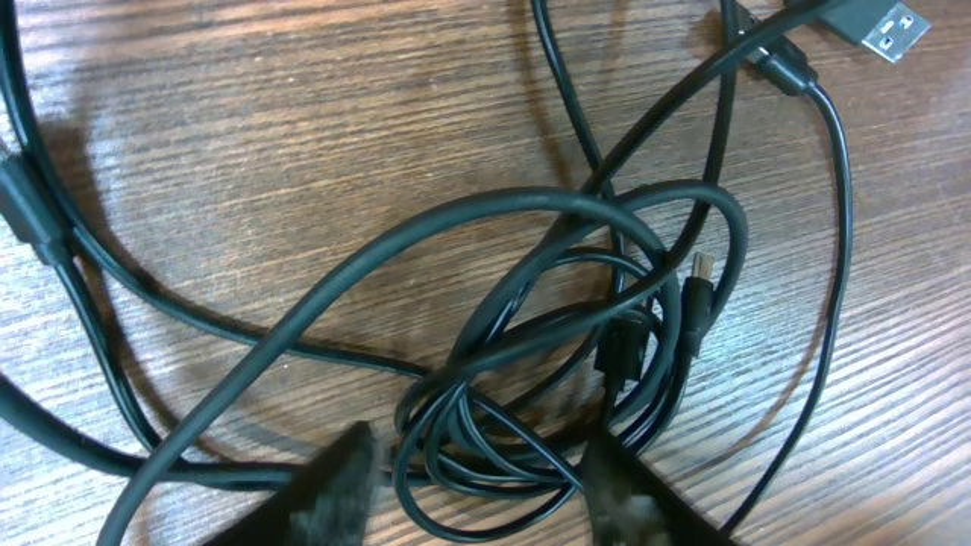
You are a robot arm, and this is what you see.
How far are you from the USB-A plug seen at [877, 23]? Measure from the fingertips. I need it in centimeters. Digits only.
17.4
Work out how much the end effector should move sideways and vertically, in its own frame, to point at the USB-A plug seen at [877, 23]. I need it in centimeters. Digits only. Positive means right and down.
(12.1, -7.6)
